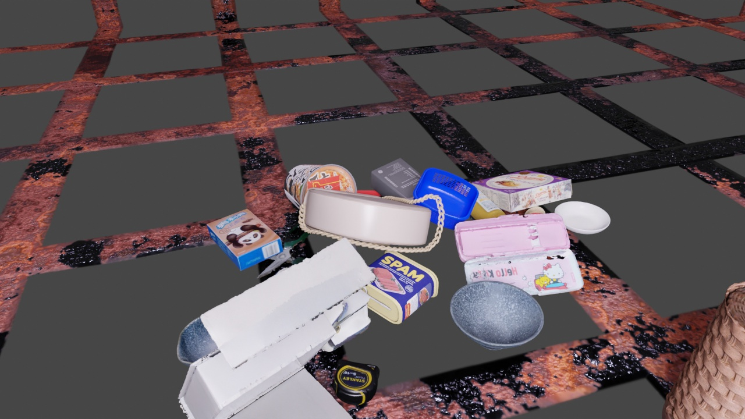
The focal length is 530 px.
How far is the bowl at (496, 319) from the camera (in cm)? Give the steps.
Endpoints: (450, 315), (544, 315)
Real size ~ 14.1 cm
Size in the image = 544 - 450 = 94 px
Depth = focal length * real size / size in the image = 530 * 14.1 / 94 = 79.5 cm
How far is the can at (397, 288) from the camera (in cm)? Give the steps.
Endpoints: (374, 261), (435, 296)
Real size ~ 11.7 cm
Size in the image = sqrt((435 - 374)**2 + (296 - 261)**2) = 70 px
Depth = focal length * real size / size in the image = 530 * 11.7 / 70 = 88.6 cm
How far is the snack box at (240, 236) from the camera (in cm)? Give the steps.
Endpoints: (207, 225), (282, 250)
Real size ~ 14.9 cm
Size in the image = sqrt((282 - 207)**2 + (250 - 225)**2) = 79 px
Depth = focal length * real size / size in the image = 530 * 14.9 / 79 = 100.0 cm
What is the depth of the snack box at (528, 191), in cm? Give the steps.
Endpoints: (488, 199), (571, 180)
Real size ~ 17.5 cm
Size in the image = sqrt((571 - 488)**2 + (199 - 180)**2) = 85 px
Depth = focal length * real size / size in the image = 530 * 17.5 / 85 = 109.1 cm
